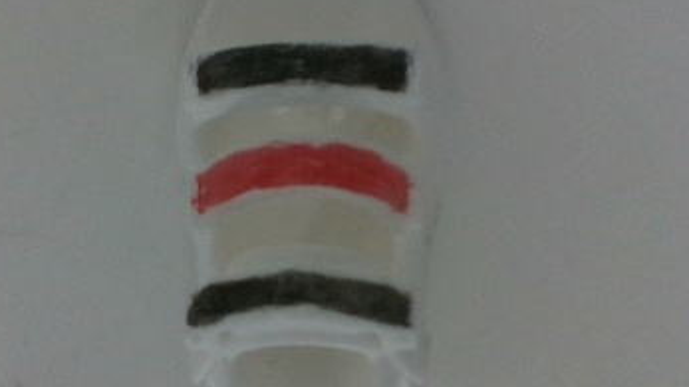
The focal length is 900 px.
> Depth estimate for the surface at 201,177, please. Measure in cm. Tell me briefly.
17.2 cm.
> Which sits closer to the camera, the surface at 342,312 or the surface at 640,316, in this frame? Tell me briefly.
I'd say the surface at 342,312.
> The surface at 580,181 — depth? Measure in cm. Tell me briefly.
The surface at 580,181 sits about 20.5 cm away.
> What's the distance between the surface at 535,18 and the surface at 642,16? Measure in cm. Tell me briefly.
Around 2.2 cm, point to point.
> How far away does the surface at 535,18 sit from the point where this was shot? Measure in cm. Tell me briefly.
20.3 cm from the camera.
